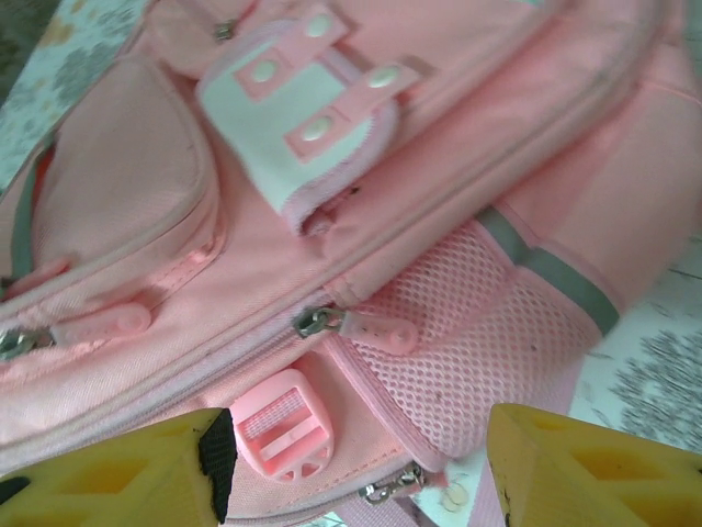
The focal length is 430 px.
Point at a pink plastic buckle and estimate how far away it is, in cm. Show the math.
Pixel: (282, 433)
Endpoints: (255, 385), (310, 475)
Size in pixels = √((310 - 255)² + (475 - 385)²) = 105 px
True size ≈ 4.1 cm
Distance = focal length · true size / size in pixels = 430 · 4.1 / 105 = 16.8 cm
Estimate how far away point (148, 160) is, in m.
0.21
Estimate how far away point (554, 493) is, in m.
0.07
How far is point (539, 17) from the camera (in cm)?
16.2
